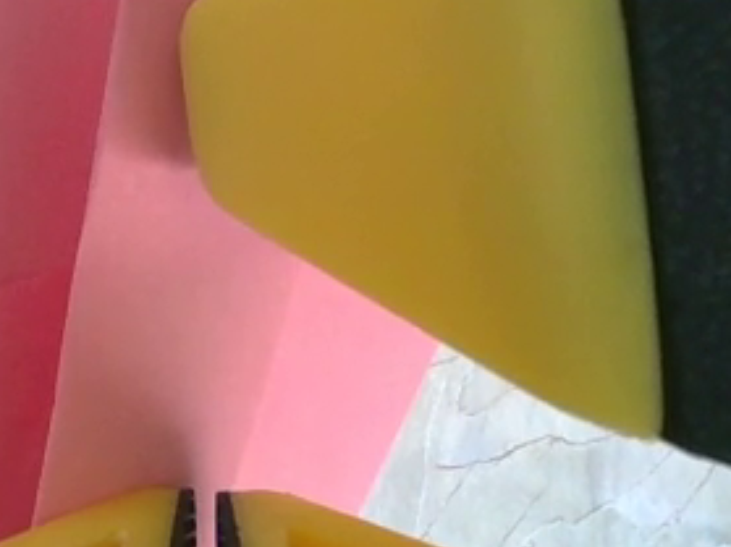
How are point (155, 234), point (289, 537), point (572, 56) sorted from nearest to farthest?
point (572, 56), point (289, 537), point (155, 234)

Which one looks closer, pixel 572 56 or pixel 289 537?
pixel 572 56

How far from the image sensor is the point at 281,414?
0.12m

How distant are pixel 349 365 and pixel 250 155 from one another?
2.30 inches

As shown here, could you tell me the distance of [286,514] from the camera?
0.09m

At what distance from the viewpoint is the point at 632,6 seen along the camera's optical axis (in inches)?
1.92

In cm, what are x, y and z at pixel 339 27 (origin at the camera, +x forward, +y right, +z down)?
(6.3, -0.2, -1.5)

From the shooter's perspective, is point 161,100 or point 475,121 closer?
point 475,121

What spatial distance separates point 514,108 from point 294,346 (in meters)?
0.07

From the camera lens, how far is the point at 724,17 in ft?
0.15

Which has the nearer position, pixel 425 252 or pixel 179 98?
pixel 425 252

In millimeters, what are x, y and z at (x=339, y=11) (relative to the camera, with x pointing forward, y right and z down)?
(62, -2, -16)

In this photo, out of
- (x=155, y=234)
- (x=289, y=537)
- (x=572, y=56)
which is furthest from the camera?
(x=155, y=234)

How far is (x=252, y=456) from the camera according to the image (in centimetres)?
11.9

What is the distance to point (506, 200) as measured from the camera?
54 millimetres

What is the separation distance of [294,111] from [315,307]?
0.187 feet

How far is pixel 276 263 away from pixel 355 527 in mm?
41

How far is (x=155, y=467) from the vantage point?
10.7 centimetres

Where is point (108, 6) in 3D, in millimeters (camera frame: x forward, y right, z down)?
(96, -25, -26)

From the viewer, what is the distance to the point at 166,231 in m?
0.10

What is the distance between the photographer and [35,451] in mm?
96

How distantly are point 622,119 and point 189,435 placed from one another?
0.236 feet
